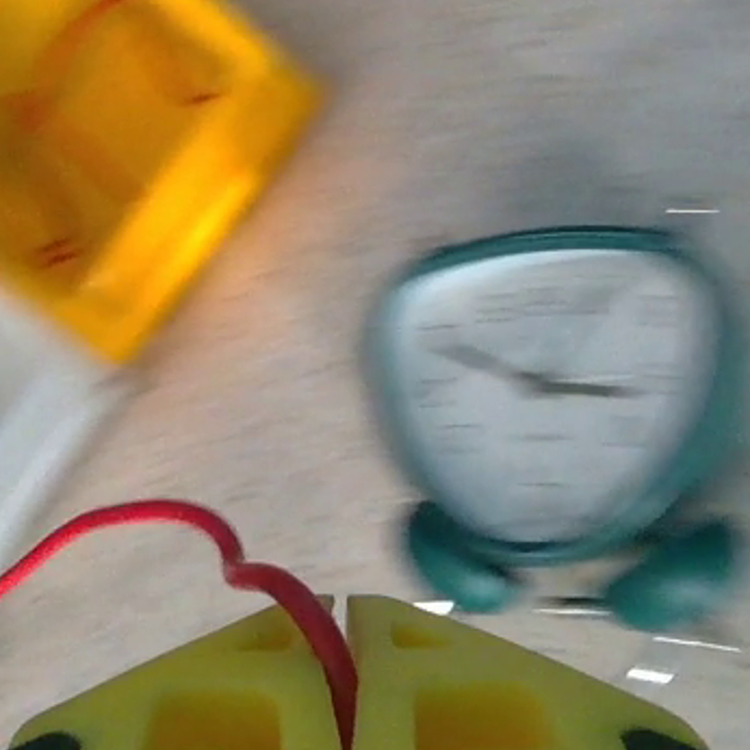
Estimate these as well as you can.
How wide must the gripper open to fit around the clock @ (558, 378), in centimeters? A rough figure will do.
9 cm
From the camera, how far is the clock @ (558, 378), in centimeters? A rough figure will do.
20 cm
